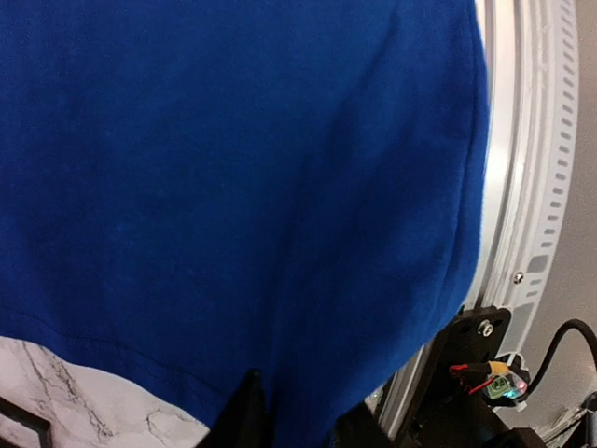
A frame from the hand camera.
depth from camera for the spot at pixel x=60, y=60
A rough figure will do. ~10cm
